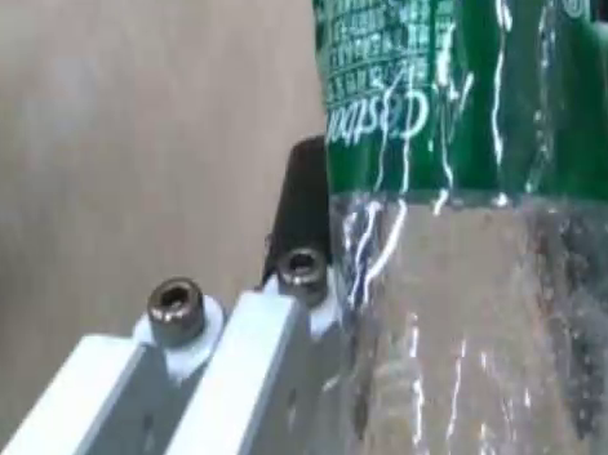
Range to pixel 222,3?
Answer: 57.9 cm
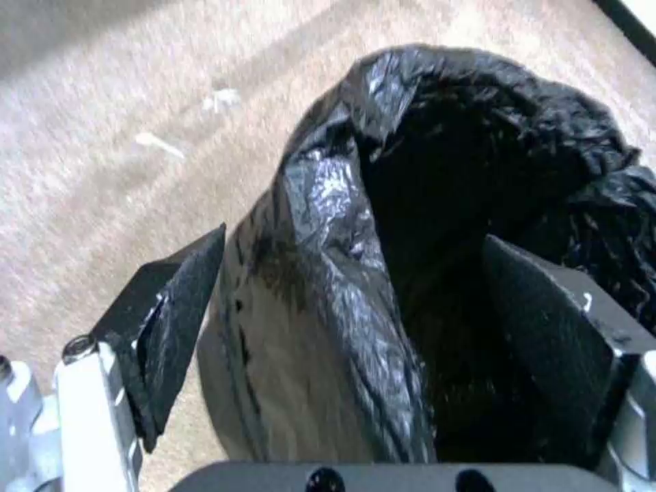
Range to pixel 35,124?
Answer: 37.3 cm
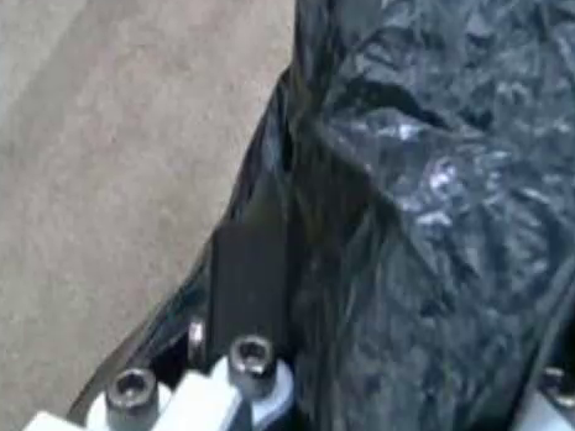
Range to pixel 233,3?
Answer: 62.1 cm
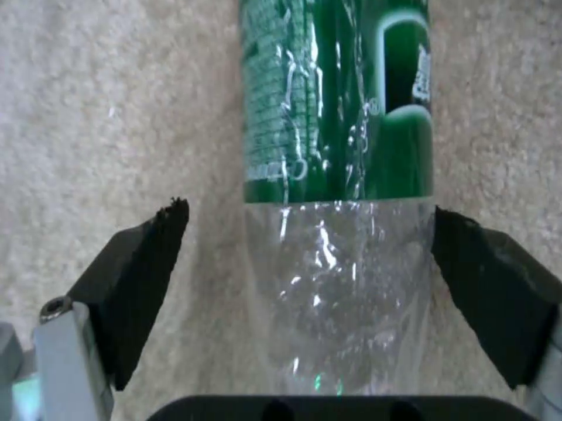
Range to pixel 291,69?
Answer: 9.3 cm
